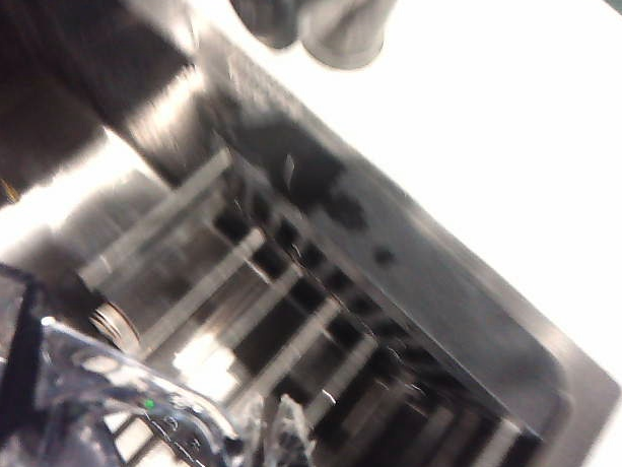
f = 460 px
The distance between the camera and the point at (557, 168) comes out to 264 millimetres.
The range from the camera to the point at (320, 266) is 255 millimetres.
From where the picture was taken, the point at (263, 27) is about 170 millimetres away.
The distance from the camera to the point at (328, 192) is 224 millimetres.
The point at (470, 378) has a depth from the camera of 218 millimetres.
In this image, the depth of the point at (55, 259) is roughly 399 millimetres.
